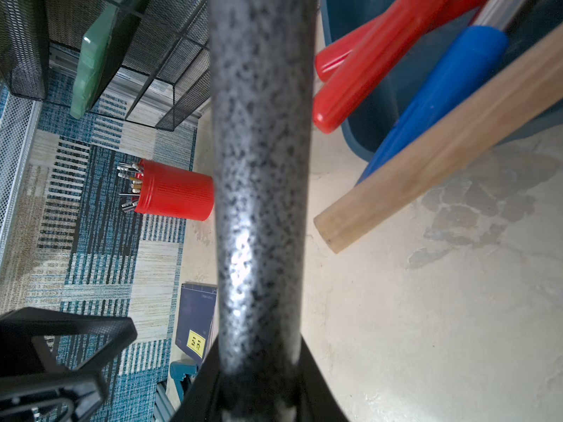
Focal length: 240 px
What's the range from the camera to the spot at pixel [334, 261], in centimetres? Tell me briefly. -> Depth: 29.1 centimetres.
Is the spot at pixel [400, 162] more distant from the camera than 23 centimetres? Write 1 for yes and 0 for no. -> 0
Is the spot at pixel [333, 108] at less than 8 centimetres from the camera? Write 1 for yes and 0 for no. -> 0
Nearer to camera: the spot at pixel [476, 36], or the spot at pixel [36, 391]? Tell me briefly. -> That's the spot at pixel [36, 391].
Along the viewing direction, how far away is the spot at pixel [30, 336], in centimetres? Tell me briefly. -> Roughly 14.2 centimetres from the viewpoint.
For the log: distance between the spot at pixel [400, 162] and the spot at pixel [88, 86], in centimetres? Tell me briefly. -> Somewhere around 46.6 centimetres.
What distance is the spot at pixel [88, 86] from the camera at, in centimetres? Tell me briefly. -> Estimated at 35.3 centimetres.
